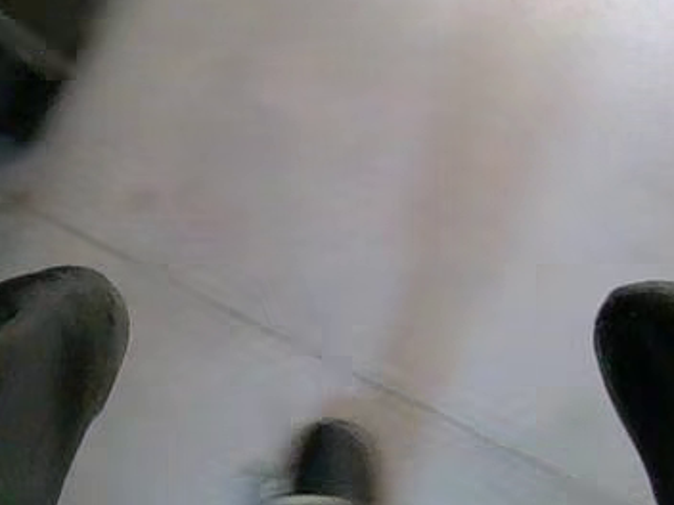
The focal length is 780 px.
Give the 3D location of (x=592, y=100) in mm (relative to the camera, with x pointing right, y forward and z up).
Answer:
(194, 599, 117)

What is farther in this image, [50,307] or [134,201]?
[134,201]

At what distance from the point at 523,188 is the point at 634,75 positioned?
0.12 m

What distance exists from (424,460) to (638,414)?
52.9 centimetres

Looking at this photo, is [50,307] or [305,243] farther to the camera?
[305,243]

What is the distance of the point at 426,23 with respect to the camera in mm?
607

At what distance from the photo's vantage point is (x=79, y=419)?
9.1 centimetres

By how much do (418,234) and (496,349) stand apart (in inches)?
4.20

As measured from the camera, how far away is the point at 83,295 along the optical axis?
0.09 m

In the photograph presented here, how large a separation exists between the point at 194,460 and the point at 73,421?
1.829ft

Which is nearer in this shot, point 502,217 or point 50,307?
point 50,307

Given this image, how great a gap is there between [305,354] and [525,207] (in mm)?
205

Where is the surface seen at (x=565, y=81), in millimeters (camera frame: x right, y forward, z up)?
(175, 600, 132)

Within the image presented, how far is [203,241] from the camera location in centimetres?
62.2

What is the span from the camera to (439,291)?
0.61 metres

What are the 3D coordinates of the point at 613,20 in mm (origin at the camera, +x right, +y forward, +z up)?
(212, 603, 179)

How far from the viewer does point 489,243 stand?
0.60m

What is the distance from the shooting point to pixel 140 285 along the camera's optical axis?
0.63 metres

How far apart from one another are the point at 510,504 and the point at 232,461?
216 mm

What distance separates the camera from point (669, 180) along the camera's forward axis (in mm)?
598

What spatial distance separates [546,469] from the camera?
1.979 ft
